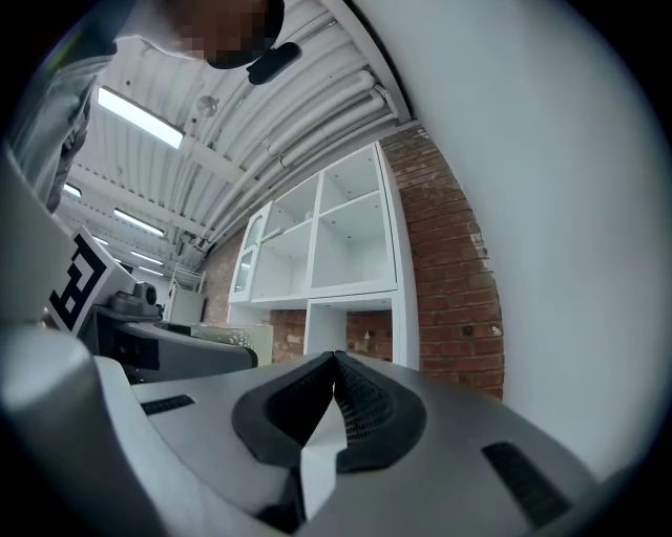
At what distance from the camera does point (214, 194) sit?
6.355 ft

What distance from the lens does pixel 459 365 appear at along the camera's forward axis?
0.420 meters

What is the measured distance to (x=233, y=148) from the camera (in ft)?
4.394

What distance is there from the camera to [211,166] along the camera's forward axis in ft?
4.519

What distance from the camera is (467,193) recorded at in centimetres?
53.8

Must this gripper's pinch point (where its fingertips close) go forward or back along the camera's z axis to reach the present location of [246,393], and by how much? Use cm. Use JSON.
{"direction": "back", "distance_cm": 5.7}

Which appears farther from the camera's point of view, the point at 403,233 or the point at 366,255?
the point at 366,255

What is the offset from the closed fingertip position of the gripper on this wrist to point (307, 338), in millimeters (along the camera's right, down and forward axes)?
(-81, 150, 340)

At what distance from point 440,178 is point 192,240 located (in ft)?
14.266

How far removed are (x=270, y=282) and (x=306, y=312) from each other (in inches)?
10.32

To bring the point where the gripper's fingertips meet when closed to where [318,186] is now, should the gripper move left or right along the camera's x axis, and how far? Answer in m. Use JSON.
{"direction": "left", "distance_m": 0.074}

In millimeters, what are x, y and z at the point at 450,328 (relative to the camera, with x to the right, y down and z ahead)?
(409, 211, 479)

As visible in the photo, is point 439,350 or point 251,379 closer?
point 251,379

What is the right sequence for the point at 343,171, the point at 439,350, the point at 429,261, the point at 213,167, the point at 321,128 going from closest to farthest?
the point at 439,350, the point at 429,261, the point at 343,171, the point at 321,128, the point at 213,167

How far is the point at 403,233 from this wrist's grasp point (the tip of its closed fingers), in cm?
48.9

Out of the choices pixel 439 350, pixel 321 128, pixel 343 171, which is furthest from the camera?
pixel 321 128

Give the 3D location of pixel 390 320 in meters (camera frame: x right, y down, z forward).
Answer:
(0.219, 0.207, 0.616)

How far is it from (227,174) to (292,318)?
6.209 ft

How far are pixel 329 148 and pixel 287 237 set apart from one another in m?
0.925

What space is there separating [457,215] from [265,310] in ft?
4.106

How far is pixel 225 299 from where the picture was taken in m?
1.688

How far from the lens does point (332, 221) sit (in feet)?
2.004

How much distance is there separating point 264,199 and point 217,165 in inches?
29.02

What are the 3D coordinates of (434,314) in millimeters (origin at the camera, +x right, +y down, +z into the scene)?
(364, 165, 529)

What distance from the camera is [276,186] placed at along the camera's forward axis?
1.456 meters

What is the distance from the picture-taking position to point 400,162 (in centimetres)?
84.9

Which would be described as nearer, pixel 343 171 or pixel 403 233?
pixel 403 233
